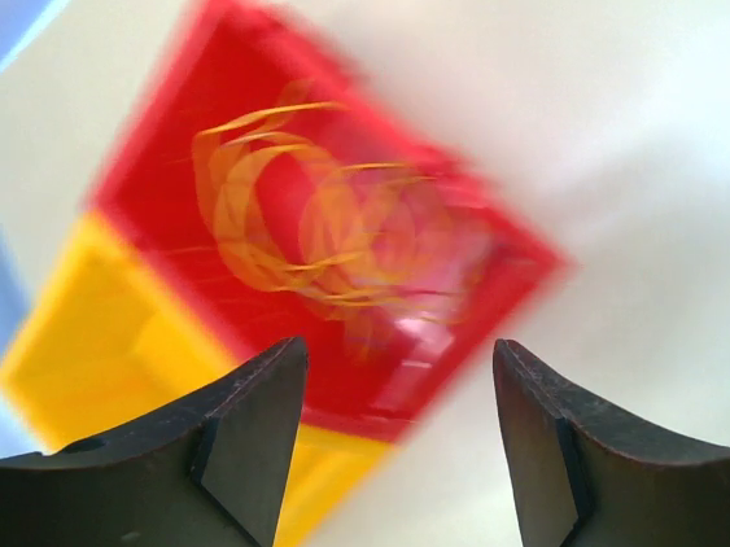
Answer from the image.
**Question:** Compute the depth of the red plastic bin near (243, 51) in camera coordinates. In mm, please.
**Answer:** 215

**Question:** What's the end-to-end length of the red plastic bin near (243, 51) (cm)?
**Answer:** 17.5

